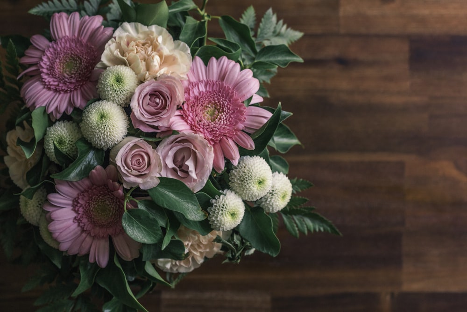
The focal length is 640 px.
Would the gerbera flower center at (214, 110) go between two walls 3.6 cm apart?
No
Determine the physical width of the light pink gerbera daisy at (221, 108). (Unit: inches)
About 3.6 in
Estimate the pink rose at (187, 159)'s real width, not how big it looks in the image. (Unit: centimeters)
About 4.9 cm
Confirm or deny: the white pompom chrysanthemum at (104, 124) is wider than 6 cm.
No
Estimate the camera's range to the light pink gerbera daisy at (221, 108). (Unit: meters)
About 0.538 m
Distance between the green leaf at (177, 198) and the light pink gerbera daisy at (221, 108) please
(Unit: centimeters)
About 8.5 cm
